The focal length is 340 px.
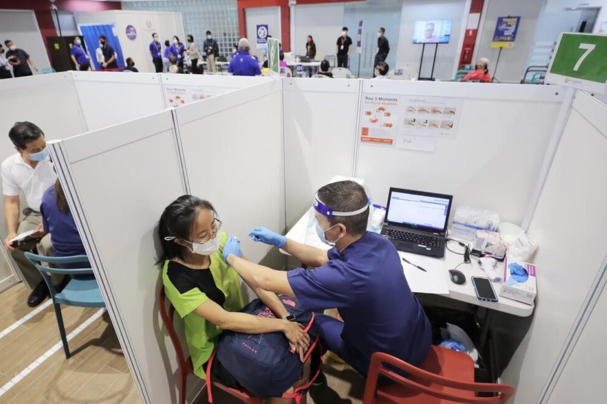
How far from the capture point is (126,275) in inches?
50.4

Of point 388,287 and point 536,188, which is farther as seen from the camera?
point 536,188

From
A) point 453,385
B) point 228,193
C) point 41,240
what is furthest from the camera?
point 41,240

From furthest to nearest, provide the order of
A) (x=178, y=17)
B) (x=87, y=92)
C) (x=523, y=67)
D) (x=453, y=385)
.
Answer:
1. (x=178, y=17)
2. (x=523, y=67)
3. (x=87, y=92)
4. (x=453, y=385)

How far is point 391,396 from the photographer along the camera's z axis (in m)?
1.40

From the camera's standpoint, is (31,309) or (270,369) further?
(31,309)

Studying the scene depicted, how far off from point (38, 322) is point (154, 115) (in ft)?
7.20

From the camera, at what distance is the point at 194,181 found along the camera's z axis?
5.43 ft

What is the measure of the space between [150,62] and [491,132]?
35.3 ft

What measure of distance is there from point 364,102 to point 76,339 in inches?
103

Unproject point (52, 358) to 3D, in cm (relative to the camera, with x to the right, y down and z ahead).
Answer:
(-170, 107, 214)

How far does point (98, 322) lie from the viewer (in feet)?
8.05

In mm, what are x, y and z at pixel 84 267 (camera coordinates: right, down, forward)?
(-1367, 409, 2005)

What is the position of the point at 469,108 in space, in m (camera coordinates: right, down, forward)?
(0.98, -0.55, 2.13)

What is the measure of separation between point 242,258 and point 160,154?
622 mm

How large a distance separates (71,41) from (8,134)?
7.63 m

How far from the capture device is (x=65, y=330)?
2364mm

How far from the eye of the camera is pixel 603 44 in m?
1.63

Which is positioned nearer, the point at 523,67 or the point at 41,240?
the point at 41,240

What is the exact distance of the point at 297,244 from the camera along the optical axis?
6.14 feet

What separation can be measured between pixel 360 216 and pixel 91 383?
1.99 m

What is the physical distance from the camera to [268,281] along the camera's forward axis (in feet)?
4.75

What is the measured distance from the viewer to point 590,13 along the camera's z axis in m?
8.44
